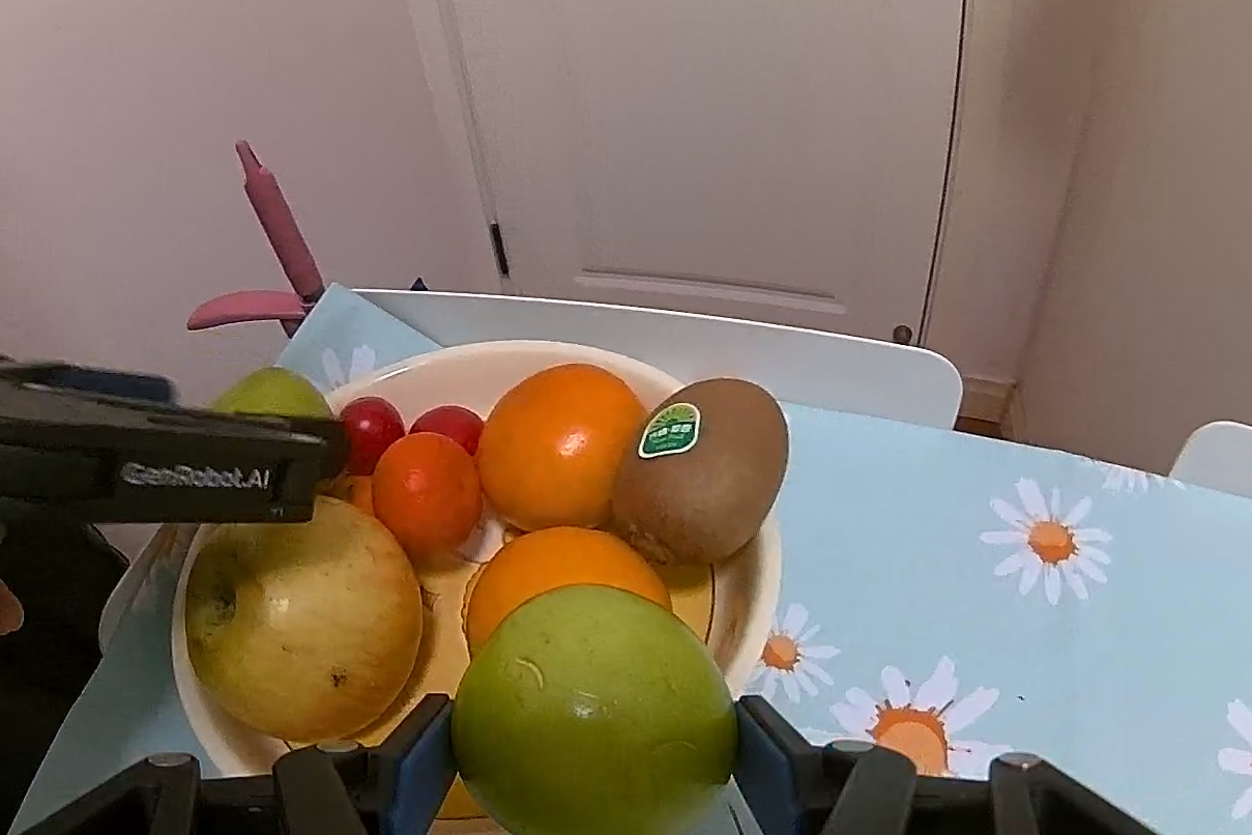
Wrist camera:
the green apple near (x=591, y=720) grip opening = 47 mm
estimated depth of the round cream ceramic bowl near (x=735, y=603) = 229 mm
nearest to cam (the kiwi near (x=701, y=477)|the green apple near (x=591, y=720)) = the green apple
